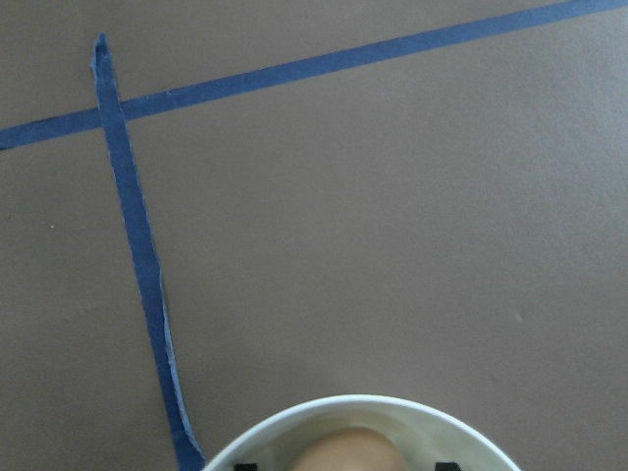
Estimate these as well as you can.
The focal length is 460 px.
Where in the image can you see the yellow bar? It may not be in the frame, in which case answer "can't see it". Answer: can't see it
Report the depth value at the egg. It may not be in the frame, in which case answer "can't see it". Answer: Approx. 14.8 centimetres.
